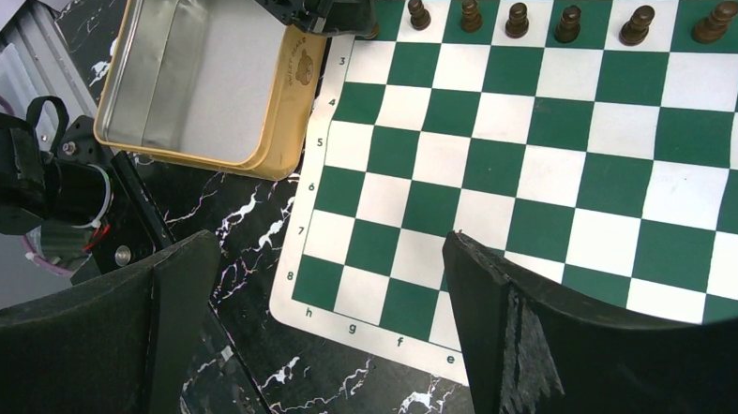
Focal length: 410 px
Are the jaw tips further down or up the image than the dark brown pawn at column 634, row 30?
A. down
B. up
A
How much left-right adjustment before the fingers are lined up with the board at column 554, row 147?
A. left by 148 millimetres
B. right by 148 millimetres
B
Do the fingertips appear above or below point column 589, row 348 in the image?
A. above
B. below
A
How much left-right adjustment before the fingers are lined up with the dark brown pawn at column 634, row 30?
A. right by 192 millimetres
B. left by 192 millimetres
A
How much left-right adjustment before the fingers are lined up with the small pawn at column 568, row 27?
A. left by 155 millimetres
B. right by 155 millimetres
B
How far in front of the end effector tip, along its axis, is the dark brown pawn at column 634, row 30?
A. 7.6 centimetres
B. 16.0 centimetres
B
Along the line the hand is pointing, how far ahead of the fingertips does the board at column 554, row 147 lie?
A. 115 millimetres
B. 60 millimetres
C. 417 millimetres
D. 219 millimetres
A
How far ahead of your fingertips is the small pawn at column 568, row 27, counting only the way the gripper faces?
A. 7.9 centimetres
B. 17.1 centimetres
B
